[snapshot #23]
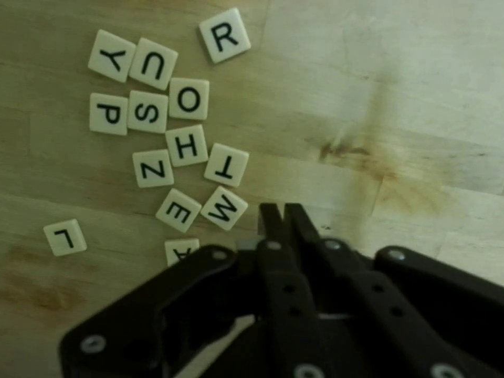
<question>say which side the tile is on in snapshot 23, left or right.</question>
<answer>left</answer>
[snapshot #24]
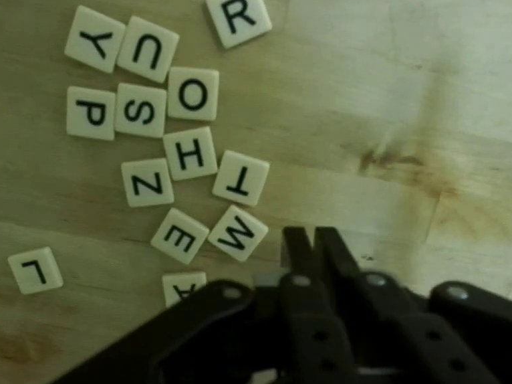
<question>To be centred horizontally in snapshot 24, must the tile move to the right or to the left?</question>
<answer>right</answer>
